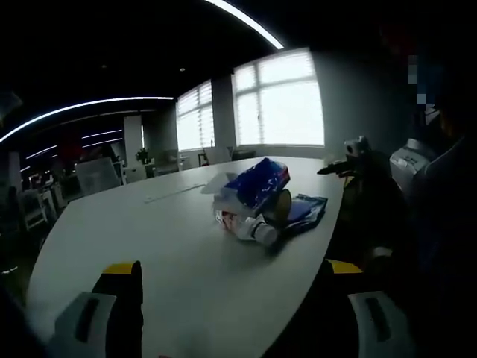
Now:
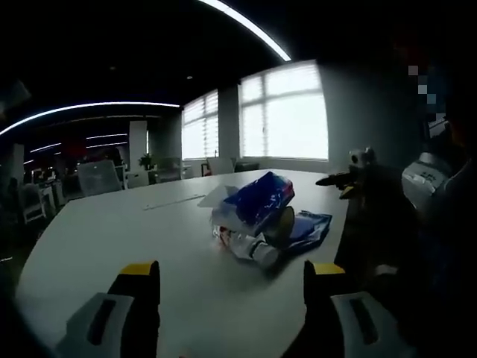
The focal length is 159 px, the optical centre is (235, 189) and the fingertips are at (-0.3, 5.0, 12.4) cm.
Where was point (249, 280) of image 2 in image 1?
[251, 259]
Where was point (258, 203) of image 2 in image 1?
[257, 187]
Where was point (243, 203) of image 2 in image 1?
[243, 188]
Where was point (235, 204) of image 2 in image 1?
[235, 189]
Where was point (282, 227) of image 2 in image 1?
[280, 208]
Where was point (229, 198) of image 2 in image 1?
[230, 183]
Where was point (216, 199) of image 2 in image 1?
[217, 186]
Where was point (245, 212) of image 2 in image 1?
[246, 195]
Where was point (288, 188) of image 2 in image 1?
[283, 172]
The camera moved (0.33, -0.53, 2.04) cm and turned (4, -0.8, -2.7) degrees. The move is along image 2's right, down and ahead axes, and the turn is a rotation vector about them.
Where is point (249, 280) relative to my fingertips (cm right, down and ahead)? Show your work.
Same point in image 1: (251, 259)
Lens distortion: too large to triangulate
Depth by eye ~ 20.5 cm
Right of the camera ~ 2.0 cm
Down from the camera ~ 13.4 cm
From the fingertips = (right, down, depth) - fingertips = (2.0, 13.4, 20.5) - (-0.3, 5.0, 12.4) = (2.3, 8.4, 8.1) cm
Is that point where the fingertips would close? no
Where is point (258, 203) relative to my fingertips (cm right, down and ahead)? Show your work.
Same point in image 1: (257, 187)
Lens distortion: small
Without the rotation = (257, 187) rotated by (-4, 0.8, 2.7) degrees = (259, 199)
Parallax in y = 199 - 203 = -4 px, too small to triangulate
Depth by eye ~ 25.2 cm
Right of the camera = (x - centre x) * depth / focal length = (258 - 235) * 25.2 / 159 = 3.6 cm
Down from the camera = (y - centre y) * depth / focal length = (203 - 189) * 25.2 / 159 = 2.2 cm
From the fingertips = (right, down, depth) - fingertips = (3.6, 2.2, 25.2) - (-0.3, 5.0, 12.4) = (3.9, -2.8, 12.8) cm
Is that point where the fingertips would close? no
